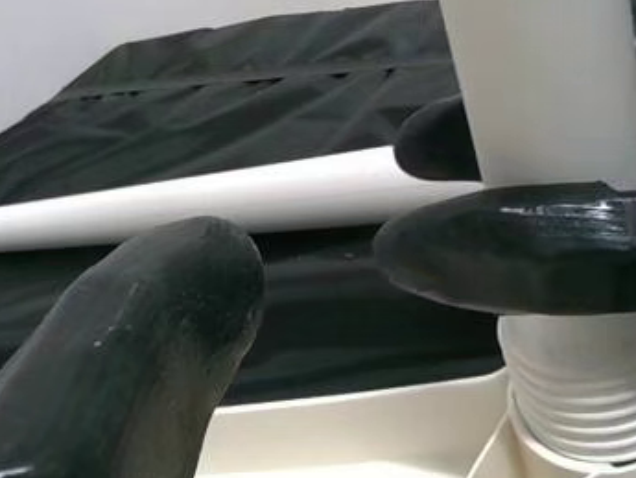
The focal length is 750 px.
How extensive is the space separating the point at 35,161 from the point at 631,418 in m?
0.42

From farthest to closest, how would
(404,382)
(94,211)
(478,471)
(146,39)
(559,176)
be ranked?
(146,39), (94,211), (404,382), (478,471), (559,176)

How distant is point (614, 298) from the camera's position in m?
0.14

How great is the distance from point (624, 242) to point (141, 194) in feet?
0.87

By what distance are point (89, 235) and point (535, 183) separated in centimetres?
26.5

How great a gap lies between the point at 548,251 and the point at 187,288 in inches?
3.45

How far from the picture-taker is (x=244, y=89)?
49.6 centimetres

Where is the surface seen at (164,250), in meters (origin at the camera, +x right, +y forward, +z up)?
(-0.017, 0.085, -0.001)

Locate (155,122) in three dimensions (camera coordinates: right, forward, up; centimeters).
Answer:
(-10.3, 49.0, 7.5)

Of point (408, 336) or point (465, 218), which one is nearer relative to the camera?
point (465, 218)

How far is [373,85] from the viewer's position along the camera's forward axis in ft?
1.49

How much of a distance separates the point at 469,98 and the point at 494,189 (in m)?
0.02

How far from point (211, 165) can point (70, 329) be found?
359 millimetres

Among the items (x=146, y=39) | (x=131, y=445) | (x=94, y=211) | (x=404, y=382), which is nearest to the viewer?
(x=131, y=445)

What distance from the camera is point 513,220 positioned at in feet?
0.49

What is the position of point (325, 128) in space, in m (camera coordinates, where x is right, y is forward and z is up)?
(0.005, 0.424, 0.063)

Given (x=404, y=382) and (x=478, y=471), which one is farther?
(x=404, y=382)

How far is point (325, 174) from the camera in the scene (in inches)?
13.24

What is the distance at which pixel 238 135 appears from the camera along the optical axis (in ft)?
1.45

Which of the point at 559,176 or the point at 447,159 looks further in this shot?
the point at 447,159

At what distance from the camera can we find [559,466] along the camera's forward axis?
18.9cm

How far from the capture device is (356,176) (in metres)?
0.33

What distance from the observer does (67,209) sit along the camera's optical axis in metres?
0.38
